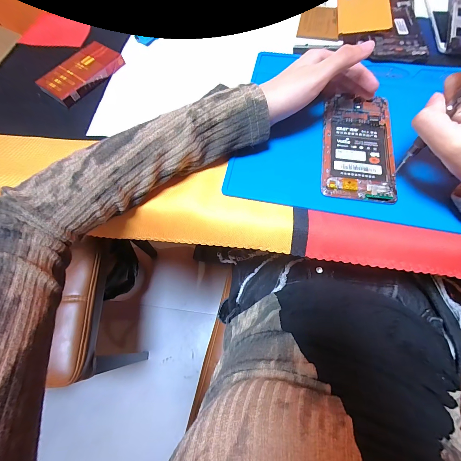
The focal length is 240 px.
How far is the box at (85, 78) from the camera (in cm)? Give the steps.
Edges: (51, 97), (113, 50)
Real size across the line of sight ≈ 10.3 cm
Size in pixels = √((113 - 51)² + (97 - 50)²) = 78 px
Depth = focal length · real size / size in pixels = 240 · 10.3 / 78 = 31.7 cm
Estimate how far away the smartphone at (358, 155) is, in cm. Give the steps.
Edges: (357, 97), (357, 199)
Real size across the line of sight ≈ 10.9 cm
Size in pixels = 199 - 97 = 102 px
Depth = focal length · real size / size in pixels = 240 · 10.9 / 102 = 25.6 cm
